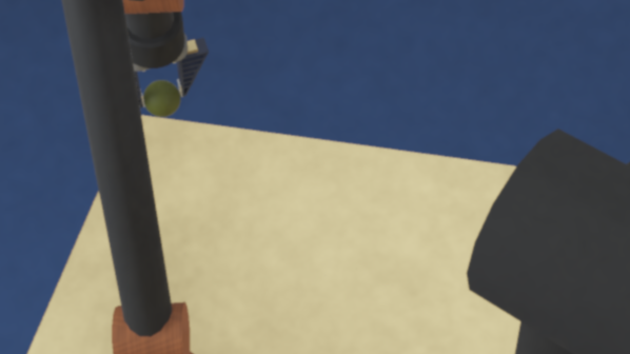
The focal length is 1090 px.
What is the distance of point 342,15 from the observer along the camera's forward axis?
275.3 cm

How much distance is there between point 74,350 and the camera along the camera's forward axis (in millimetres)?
1281

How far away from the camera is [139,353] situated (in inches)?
43.98

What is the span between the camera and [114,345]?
111.5 cm

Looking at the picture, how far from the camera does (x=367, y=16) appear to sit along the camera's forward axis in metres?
2.747

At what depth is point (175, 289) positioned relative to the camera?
133.0 centimetres

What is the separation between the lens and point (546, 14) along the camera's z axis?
107.46 inches

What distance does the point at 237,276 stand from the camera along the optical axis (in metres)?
1.338

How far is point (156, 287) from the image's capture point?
108.6cm
